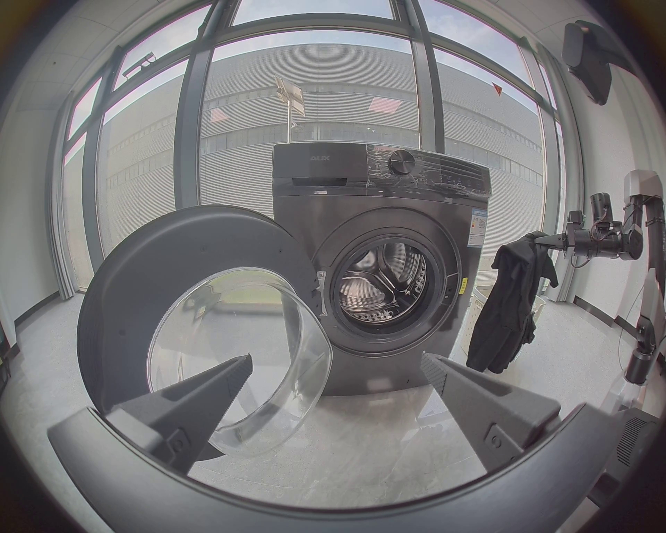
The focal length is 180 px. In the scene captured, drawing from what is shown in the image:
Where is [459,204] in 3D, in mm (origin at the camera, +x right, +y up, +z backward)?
(328, 160, -398)

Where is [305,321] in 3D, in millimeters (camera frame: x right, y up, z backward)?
(-48, -94, -295)

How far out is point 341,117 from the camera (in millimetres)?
874

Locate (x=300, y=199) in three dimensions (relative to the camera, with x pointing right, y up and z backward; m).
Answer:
(-0.076, 0.150, -0.389)

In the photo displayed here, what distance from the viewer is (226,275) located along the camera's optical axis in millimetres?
217

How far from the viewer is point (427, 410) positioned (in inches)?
20.46

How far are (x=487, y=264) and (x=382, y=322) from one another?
125.2 centimetres

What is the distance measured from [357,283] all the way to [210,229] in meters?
0.65

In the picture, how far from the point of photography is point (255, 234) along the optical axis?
245 mm

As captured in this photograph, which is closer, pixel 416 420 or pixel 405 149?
pixel 405 149

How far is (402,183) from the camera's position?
1.235ft

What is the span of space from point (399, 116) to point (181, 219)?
1.27 meters

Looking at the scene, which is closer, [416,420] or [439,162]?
[439,162]

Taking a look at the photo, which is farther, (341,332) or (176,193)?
(176,193)

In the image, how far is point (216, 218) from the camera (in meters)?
0.19

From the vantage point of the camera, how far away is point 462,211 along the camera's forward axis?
40.5 centimetres

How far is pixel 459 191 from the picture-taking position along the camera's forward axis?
1.250ft

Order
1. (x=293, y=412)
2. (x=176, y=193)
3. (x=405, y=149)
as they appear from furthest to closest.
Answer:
(x=176, y=193)
(x=405, y=149)
(x=293, y=412)

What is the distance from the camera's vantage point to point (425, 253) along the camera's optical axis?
1.451 ft

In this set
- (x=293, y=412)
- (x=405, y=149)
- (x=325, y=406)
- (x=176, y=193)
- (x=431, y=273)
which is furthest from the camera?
(x=176, y=193)

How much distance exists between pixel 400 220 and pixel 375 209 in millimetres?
71

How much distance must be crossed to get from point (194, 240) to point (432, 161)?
49.9 centimetres

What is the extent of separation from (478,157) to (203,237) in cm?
149.4
